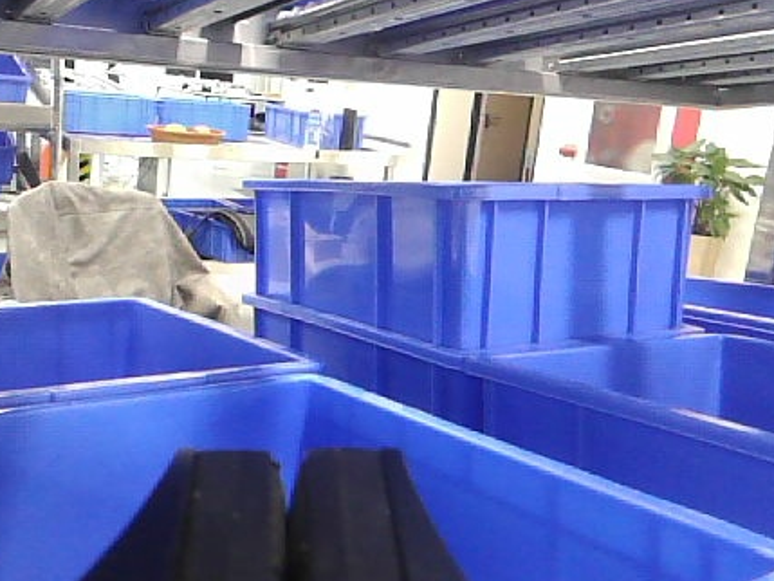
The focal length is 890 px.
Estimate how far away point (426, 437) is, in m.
0.566
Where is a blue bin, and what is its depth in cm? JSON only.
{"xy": [460, 266], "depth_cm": 81.4}
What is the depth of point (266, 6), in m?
0.951
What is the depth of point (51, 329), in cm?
101.5
